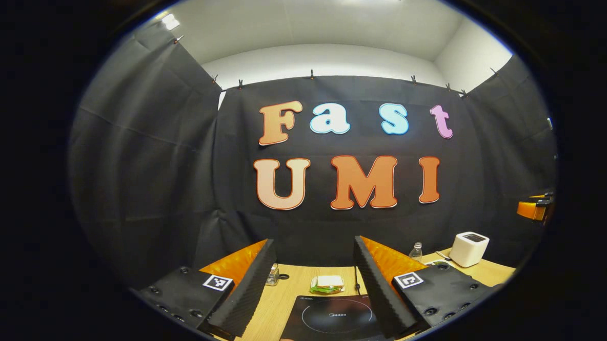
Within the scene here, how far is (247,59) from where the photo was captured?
1426 millimetres

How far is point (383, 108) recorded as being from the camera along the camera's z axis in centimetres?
94.6

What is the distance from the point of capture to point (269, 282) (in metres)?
0.537

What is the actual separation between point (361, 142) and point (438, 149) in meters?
0.564

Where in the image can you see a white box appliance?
(469,248)

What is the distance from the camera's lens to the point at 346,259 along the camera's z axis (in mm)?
780

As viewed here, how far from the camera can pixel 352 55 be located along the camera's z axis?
120.7cm

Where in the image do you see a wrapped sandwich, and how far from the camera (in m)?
[327, 284], 0.508 m

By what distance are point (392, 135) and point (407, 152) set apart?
0.153 metres

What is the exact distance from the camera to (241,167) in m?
1.013

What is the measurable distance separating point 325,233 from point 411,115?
1.037m

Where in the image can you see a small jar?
[273, 275]

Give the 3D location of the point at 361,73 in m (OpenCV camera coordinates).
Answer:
(0.475, -0.925, 1.088)

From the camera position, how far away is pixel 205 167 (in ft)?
2.970

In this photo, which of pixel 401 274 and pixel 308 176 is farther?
pixel 308 176

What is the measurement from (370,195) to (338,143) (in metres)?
0.389

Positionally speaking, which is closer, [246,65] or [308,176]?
[308,176]

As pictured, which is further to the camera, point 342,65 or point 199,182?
point 342,65

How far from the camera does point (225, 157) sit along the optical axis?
1.036 m

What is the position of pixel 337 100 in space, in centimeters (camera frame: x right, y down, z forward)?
(23.1, -54.6, 101.6)

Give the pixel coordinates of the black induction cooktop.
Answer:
(336, 320)
